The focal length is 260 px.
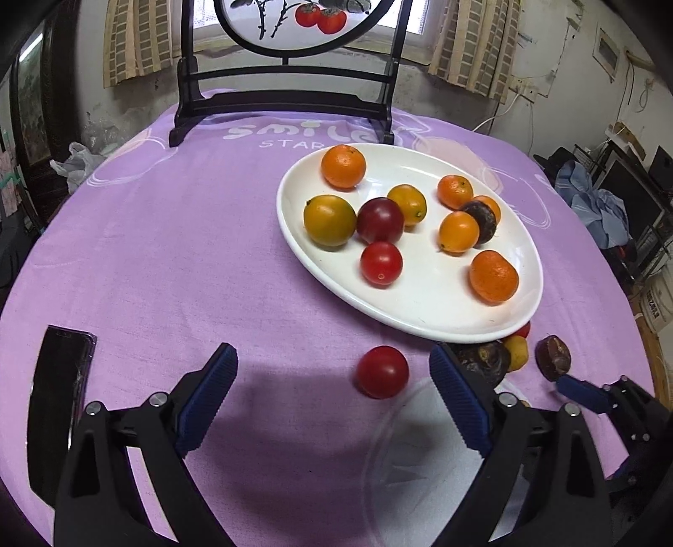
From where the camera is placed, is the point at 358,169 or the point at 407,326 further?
the point at 358,169

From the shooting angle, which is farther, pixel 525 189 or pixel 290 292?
pixel 525 189

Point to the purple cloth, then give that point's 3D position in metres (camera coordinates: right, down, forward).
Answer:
[168, 252], at (-0.138, -0.021, 0.185)

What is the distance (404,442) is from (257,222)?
7.98 inches

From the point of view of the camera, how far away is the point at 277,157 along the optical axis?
0.935 ft

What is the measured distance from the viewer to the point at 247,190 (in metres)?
0.24

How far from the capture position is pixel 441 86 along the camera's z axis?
2.526 ft

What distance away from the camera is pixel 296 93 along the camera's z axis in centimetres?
34.6

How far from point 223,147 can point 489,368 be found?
14.83 inches

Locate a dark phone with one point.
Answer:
(58,399)

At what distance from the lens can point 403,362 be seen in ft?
0.45

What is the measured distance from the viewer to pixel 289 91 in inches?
13.50

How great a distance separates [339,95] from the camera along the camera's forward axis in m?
0.35

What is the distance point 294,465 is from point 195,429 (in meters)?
0.07

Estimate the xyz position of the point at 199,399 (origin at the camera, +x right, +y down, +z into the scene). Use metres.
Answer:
(-0.046, 0.042, 0.073)

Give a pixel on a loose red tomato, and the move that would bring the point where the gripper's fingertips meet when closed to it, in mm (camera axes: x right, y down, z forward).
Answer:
(382, 370), offset (27, 15, -1)

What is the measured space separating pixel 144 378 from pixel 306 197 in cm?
19.7

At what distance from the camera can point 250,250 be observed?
0.20 m

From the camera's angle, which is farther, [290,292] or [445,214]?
[445,214]

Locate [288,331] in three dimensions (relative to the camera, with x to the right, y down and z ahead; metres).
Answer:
(-0.028, 0.035, 0.162)
